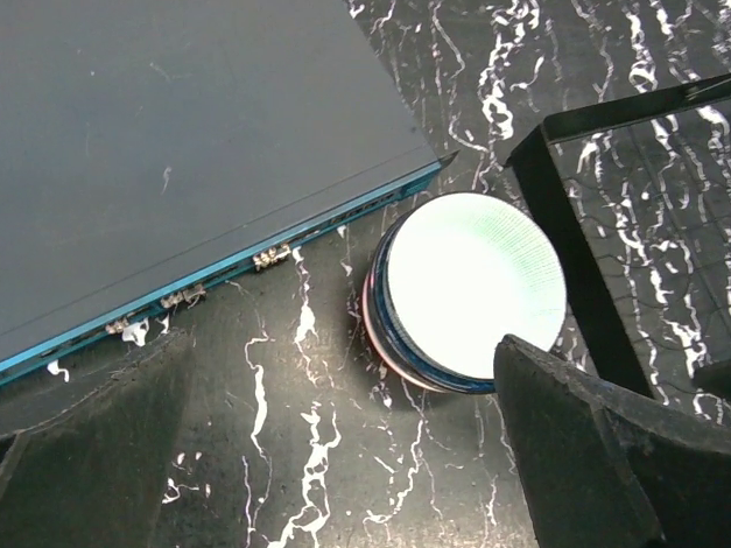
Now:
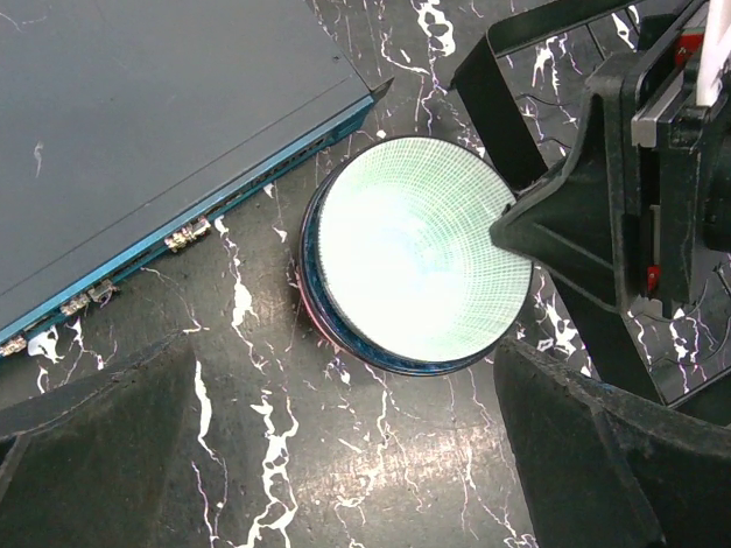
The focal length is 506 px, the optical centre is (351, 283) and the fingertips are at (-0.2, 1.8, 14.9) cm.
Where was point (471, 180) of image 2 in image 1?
[518, 235]
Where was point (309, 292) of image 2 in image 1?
[372, 312]
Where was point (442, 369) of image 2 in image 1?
[481, 387]
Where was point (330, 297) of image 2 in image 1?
[392, 315]
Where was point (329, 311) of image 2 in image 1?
[389, 327]
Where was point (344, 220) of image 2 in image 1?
[412, 253]
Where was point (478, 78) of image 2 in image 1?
[531, 158]
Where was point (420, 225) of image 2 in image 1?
[474, 267]
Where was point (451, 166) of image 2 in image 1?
[502, 221]
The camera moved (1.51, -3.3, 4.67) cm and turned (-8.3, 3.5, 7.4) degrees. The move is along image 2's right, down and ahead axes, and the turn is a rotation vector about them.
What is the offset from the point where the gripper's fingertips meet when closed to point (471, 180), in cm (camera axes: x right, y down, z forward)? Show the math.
Same point in image 1: (518, 235)
Lens distortion: small
Corrected for the turn = (518, 235) rotated by (8.3, -3.5, -7.4) degrees = (476, 142)
Shift in y = 142 - 180 = -38 px
Pixels from centre = 142 - 283 = -141 px
Depth = (focal length * move down - pixels from centre * move ahead) / shift = (506 * (-3.3) - (-141) * 4.67) / (-38) = (-1669.8 - (-658.47)) / (-38) = -1011.33 / (-38) = 26.6 cm
Right of the camera = (x - centre x) * depth / focal length = (471 - 351) * 26.6 / 506 = 6.3 cm
Down from the camera = (y - centre y) * depth / focal length = (180 - 283) * 26.6 / 506 = -5.4 cm
Offset = (right, down, depth) - fingertips = (6.3, -5.4, 26.6) - (-0.2, 1.8, 14.9) = (6.5, -7.2, 11.7) cm
Between the fingers? no
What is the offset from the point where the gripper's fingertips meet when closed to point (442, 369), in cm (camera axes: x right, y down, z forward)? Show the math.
Same point in image 1: (481, 387)
Lens distortion: small
Corrected for the turn = (481, 387) rotated by (8.3, -3.5, -7.4) degrees = (454, 297)
Shift in y = 297 - 369 = -72 px
Pixels from centre = 297 - 283 = 14 px
Depth = (focal length * move down - pixels from centre * move ahead) / shift = (506 * (-3.3) - 14 * 4.67) / (-72) = (-1669.8 - 65.38) / (-72) = -1735.18 / (-72) = 24.1 cm
Right of the camera = (x - centre x) * depth / focal length = (442 - 351) * 24.1 / 506 = 4.3 cm
Down from the camera = (y - centre y) * depth / focal length = (369 - 283) * 24.1 / 506 = 4.1 cm
Offset = (right, down, depth) - fingertips = (4.3, 4.1, 24.1) - (-0.2, 1.8, 14.9) = (4.5, 2.3, 9.2) cm
Between the fingers? no
